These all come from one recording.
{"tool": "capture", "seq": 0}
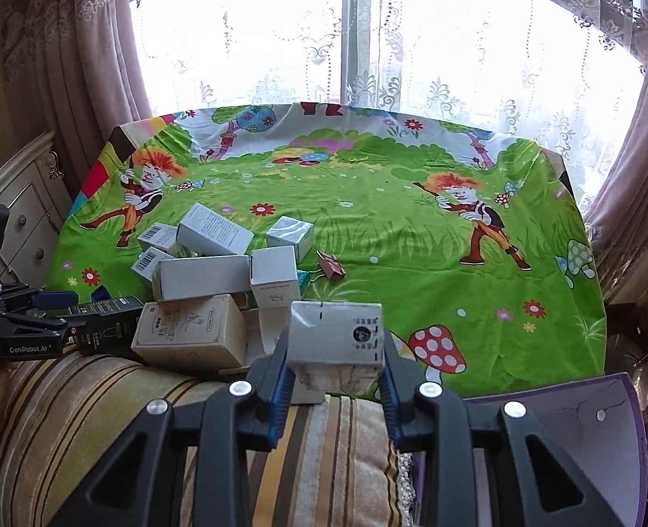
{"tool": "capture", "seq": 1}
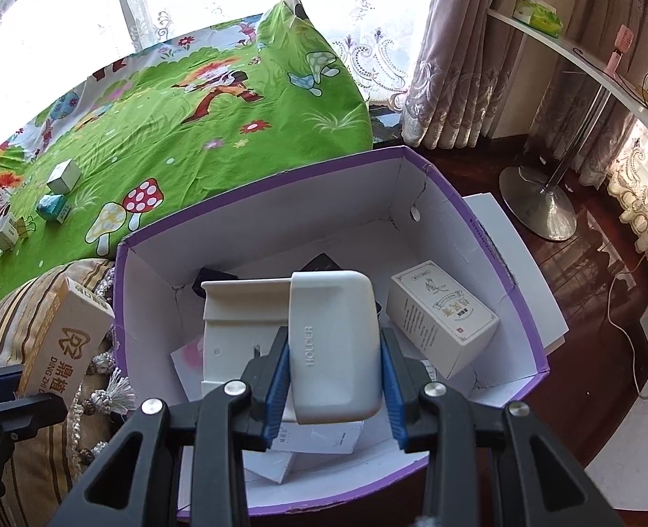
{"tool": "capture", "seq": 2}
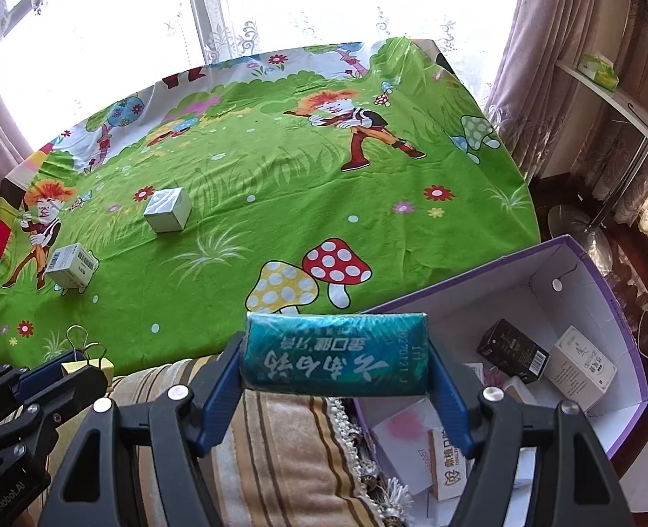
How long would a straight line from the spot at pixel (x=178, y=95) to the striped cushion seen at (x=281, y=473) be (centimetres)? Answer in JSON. {"estimate_cm": 70.2}
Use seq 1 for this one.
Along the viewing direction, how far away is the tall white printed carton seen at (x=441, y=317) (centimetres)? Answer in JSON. {"estimate_cm": 21.5}
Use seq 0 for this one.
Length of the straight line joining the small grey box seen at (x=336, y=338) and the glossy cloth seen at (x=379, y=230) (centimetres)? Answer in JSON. {"estimate_cm": 30.5}
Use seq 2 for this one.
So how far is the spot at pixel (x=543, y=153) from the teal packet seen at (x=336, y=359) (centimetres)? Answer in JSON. {"estimate_cm": 128.8}
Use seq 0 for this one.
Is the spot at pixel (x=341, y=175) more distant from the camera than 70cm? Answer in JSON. {"estimate": false}
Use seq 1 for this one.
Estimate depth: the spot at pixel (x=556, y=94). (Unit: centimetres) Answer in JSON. {"estimate_cm": 83.0}
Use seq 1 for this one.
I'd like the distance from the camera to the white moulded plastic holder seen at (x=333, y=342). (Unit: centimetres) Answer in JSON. {"estimate_cm": 10.3}
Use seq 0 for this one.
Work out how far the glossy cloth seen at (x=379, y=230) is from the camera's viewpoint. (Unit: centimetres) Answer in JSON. {"estimate_cm": 38.1}
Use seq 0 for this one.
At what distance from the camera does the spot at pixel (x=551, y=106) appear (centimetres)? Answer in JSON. {"estimate_cm": 52.4}
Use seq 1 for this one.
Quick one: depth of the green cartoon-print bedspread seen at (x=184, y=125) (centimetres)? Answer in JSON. {"estimate_cm": 32.2}
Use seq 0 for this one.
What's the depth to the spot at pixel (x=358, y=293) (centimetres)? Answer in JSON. {"estimate_cm": 30.9}
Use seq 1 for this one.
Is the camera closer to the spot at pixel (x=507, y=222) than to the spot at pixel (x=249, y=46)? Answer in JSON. {"estimate": true}
